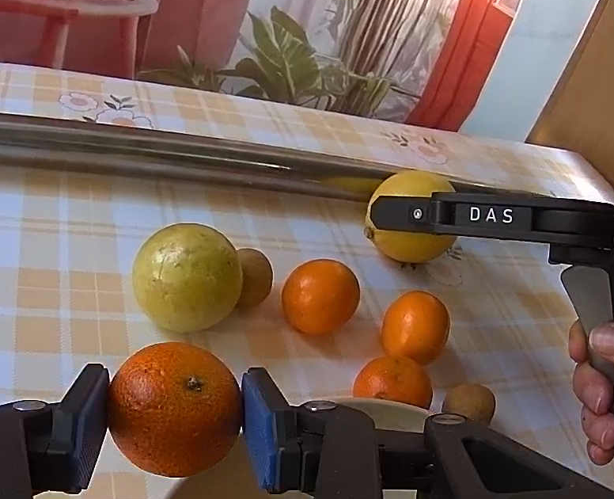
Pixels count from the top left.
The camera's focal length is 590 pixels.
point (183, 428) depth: 12.8 centimetres
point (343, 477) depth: 8.1 centimetres
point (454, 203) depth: 27.2 centimetres
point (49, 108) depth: 35.4 centimetres
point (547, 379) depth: 34.0 centimetres
